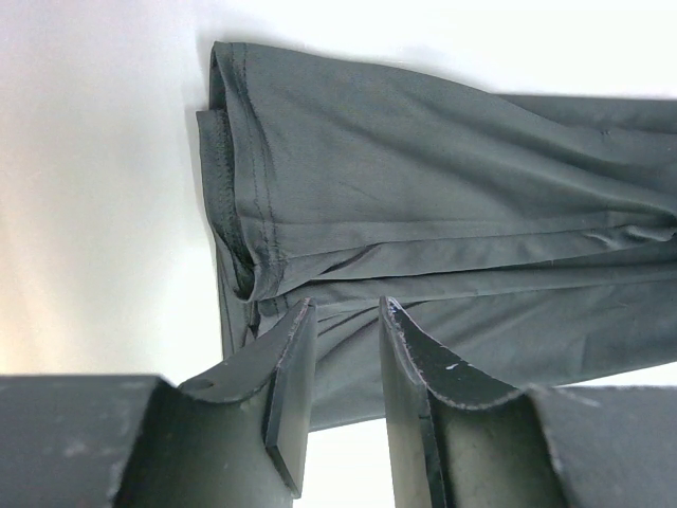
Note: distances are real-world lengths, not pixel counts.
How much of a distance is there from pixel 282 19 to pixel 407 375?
0.604 feet

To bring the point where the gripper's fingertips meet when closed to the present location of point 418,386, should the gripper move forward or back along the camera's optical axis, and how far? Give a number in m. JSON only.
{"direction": "back", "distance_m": 0.077}

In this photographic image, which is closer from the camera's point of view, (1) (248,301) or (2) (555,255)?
(1) (248,301)

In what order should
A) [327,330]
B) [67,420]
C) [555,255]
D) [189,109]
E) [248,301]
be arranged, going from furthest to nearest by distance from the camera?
1. [555,255]
2. [327,330]
3. [248,301]
4. [189,109]
5. [67,420]

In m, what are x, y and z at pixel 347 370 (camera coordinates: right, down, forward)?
(0.002, 0.076, 0.271)

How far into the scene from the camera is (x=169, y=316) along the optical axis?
23.3 centimetres

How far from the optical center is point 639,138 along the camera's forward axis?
27.6 cm

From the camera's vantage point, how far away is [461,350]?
0.982 ft

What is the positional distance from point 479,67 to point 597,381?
28.5 centimetres

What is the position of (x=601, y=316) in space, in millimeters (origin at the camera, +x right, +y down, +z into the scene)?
(206, 50, 328)

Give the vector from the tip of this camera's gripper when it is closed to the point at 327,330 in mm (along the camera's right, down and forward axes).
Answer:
(-11, 28, 110)

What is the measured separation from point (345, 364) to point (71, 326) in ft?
0.522

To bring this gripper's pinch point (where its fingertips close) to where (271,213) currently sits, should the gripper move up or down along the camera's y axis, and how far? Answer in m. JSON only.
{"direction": "up", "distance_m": 0.041}

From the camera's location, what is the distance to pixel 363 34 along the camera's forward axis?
0.209m

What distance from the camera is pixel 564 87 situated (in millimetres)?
249

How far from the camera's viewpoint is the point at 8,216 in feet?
0.636

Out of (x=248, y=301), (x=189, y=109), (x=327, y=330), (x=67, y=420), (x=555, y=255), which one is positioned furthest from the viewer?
(x=555, y=255)

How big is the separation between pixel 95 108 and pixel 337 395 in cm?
21.6

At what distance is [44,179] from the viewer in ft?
0.633

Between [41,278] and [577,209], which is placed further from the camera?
[577,209]

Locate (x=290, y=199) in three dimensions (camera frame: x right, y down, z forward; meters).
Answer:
(-0.029, -0.030, 0.223)

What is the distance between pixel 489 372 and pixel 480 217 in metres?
0.128

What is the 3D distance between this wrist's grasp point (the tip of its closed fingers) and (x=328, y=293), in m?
0.099

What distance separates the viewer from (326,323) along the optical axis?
0.258 meters

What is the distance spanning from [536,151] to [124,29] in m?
0.234

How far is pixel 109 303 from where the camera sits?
22.1cm

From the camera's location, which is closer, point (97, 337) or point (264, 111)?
point (264, 111)
